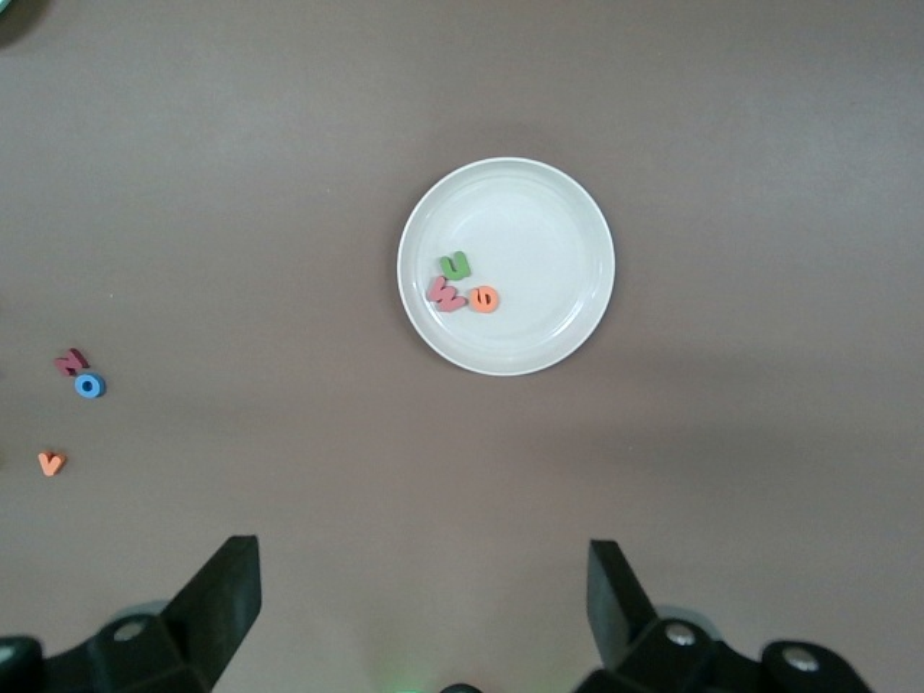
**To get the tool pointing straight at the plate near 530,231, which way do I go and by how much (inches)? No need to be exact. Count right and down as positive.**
[+3, -5]

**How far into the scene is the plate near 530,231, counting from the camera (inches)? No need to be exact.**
21

